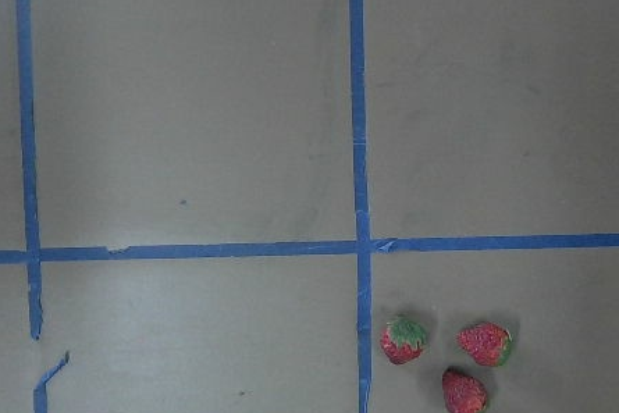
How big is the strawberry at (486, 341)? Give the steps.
Actual size ≈ 3.4 cm
Edges: (471, 326), (506, 361)
Size in pixels = sqrt((506 - 471)^2 + (361 - 326)^2) = 49 px
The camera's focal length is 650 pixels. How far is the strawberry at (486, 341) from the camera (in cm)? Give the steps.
Distance from the camera = focal length * actual size / size in pixels = 650 * 3.4 / 49 = 45.1 cm
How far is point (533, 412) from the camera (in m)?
0.493
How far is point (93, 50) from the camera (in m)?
0.469
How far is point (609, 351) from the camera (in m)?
0.490
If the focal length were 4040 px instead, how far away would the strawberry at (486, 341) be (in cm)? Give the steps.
Distance from the camera = focal length * actual size / size in pixels = 4040 * 3.4 / 49 = 280.3 cm
